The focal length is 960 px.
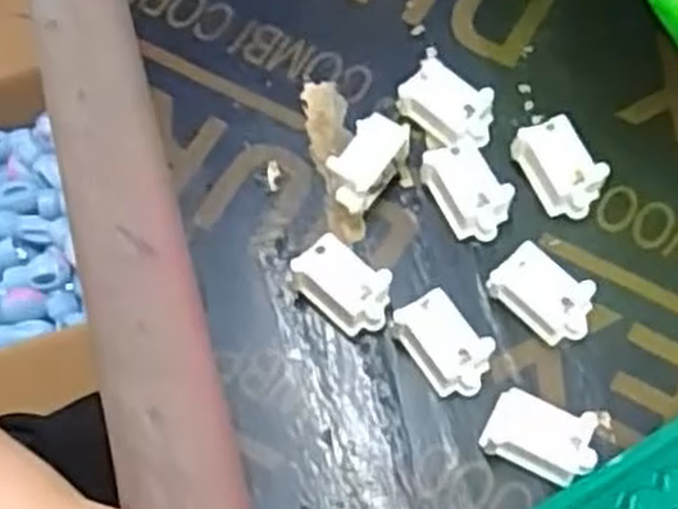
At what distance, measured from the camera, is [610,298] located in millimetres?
282

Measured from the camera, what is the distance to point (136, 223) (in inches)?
11.15

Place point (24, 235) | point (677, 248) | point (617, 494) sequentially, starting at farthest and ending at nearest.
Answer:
point (24, 235) > point (677, 248) > point (617, 494)

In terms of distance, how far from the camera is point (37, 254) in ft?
3.189

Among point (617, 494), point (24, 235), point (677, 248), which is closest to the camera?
point (617, 494)

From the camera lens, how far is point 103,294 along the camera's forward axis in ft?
0.911

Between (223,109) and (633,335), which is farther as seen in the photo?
(223,109)

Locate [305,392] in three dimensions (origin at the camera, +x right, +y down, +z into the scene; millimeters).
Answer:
(-10, 40, 273)

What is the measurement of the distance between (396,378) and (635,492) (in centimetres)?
7.2

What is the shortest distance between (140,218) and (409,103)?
9.0 cm

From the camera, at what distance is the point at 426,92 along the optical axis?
11.80 inches

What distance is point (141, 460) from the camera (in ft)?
0.836

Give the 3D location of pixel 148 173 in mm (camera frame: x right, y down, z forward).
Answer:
(-58, -24, 291)

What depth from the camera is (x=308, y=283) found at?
27.5 centimetres

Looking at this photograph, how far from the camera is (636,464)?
25.6 centimetres

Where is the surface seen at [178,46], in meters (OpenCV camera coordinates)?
(-0.054, -0.069, 0.325)

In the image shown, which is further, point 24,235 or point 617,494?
point 24,235

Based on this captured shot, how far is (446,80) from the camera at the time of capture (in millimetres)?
299

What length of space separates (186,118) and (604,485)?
0.562 ft

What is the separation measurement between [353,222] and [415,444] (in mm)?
71

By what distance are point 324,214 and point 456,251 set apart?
0.042m

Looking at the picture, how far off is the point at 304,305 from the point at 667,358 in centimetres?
10.6

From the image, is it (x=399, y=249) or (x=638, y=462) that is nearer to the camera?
(x=638, y=462)
